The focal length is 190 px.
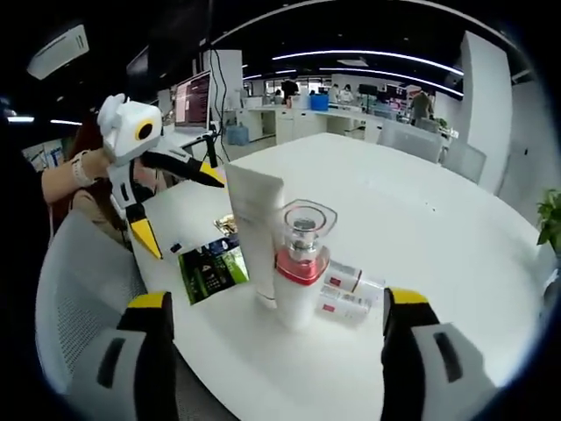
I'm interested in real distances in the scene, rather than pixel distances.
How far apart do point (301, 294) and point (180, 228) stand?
33.2cm

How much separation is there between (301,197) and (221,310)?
316mm

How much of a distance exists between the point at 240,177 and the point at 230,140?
12.611 ft

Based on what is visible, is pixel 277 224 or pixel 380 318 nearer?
pixel 277 224

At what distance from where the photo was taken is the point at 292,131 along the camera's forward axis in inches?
109.82

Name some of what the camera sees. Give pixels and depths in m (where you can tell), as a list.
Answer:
- small gold packet (227, 224): 0.375 m
- bottle (300, 267): 0.129 m
- round white table (456, 219)
- white tube (257, 235): 0.153 m

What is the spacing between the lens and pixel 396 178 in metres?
0.537

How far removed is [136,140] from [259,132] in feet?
12.816

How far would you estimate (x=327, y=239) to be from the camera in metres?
0.329

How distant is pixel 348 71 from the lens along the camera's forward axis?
4.073 meters

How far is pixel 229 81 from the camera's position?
3.581 m

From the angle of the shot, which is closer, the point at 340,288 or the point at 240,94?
the point at 340,288

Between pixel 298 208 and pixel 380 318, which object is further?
pixel 380 318

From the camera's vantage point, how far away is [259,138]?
12.345ft

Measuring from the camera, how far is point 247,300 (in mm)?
235

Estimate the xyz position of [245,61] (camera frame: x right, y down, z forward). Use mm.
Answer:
(-982, -4448, 4138)

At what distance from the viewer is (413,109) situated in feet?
7.770

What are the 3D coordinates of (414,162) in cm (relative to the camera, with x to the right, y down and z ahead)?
(64.6, -22.8, 68.6)
